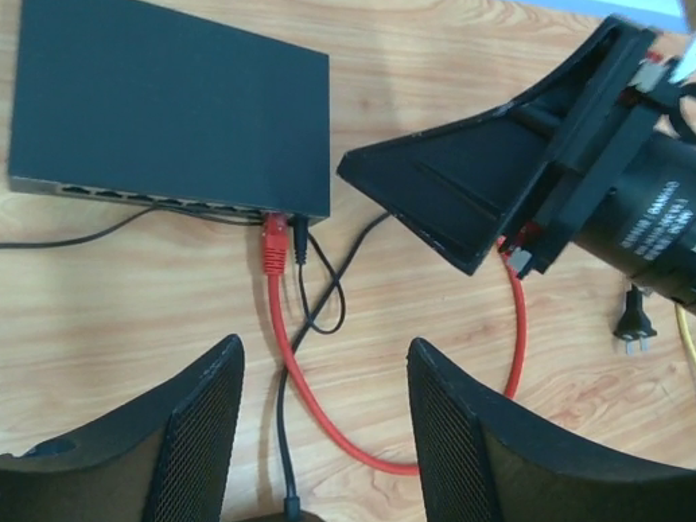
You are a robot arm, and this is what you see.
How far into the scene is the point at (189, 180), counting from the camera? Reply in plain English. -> About 25.9 cm.
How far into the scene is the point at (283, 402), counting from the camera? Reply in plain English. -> About 28.1 cm.
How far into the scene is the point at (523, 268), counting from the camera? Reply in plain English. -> About 21.3 cm.
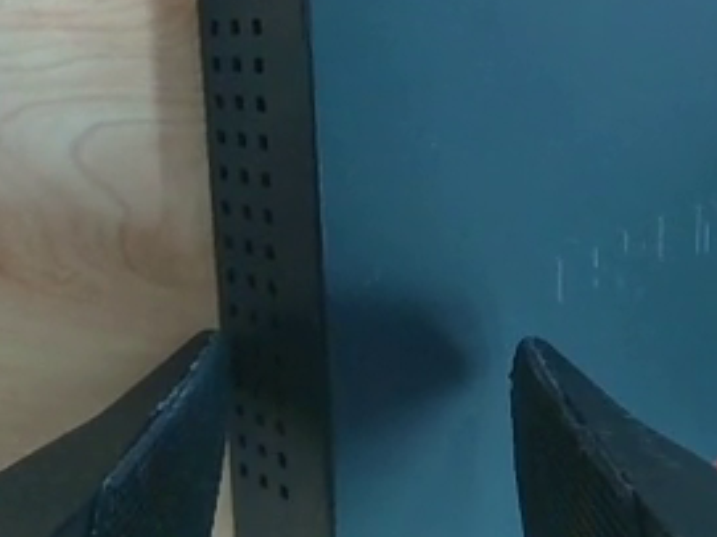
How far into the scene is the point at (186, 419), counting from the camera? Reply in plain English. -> About 11.9 cm.
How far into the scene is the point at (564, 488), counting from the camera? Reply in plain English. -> About 11.0 cm.
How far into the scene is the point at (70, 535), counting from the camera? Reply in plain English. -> About 8.0 cm.
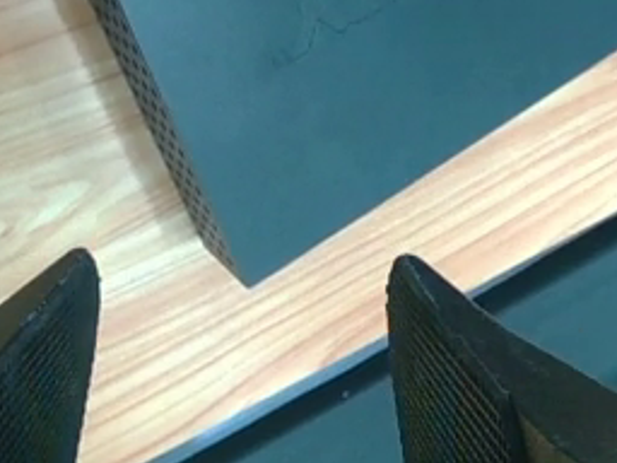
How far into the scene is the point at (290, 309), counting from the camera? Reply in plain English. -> About 25.2 cm.
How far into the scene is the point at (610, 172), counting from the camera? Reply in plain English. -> About 29.6 cm.
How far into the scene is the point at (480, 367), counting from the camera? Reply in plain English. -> About 10.0 cm.
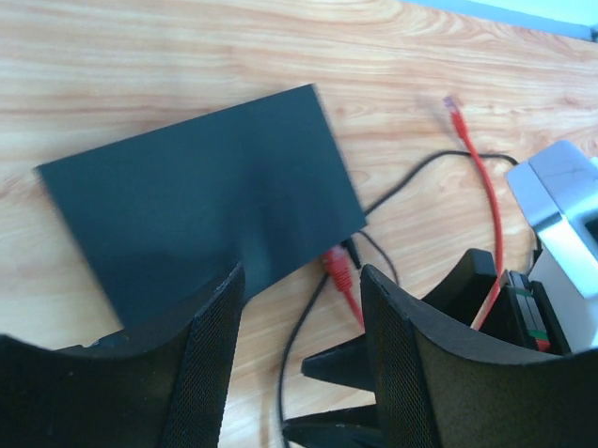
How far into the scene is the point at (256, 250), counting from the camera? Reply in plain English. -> About 20.2 cm.
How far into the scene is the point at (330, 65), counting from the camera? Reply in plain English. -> About 27.3 cm.
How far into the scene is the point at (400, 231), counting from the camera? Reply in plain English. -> About 29.8 cm.
